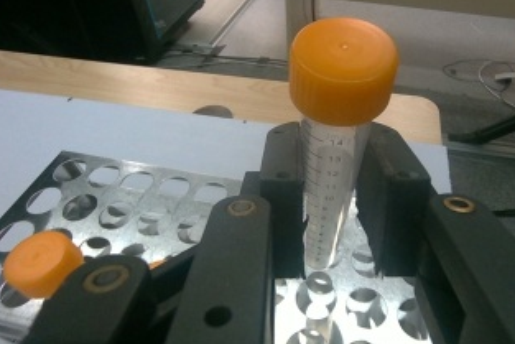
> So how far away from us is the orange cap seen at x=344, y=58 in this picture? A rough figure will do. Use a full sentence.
Along the camera's viewing axis, the orange cap seen at x=344, y=58 is 0.06 meters out.
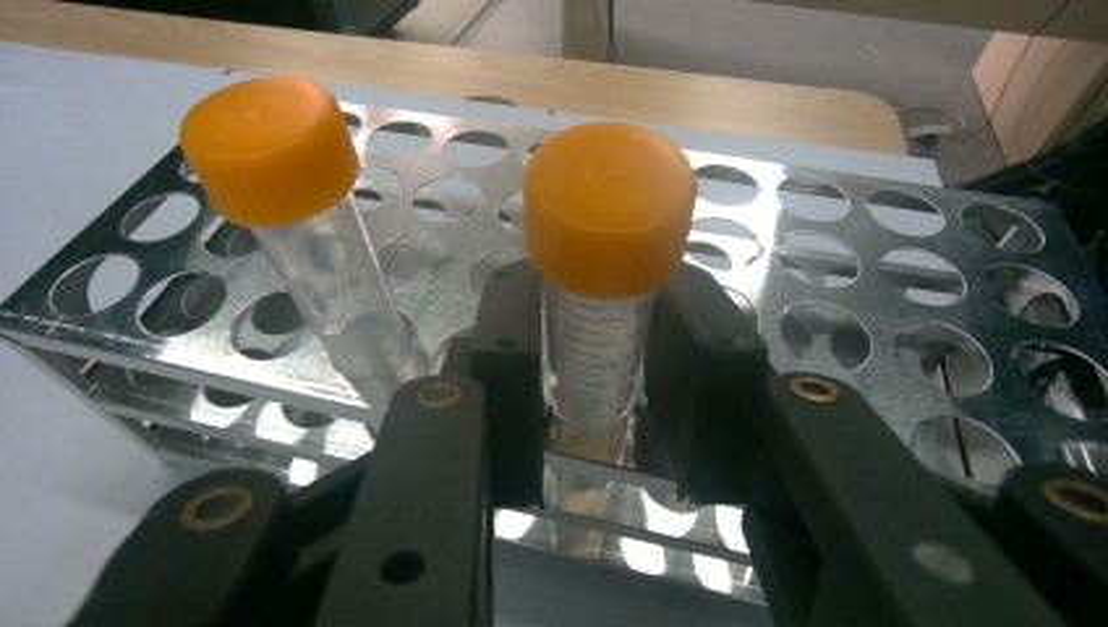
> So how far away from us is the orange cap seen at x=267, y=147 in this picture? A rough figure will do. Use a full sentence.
Along the camera's viewing axis, the orange cap seen at x=267, y=147 is 0.07 meters out.
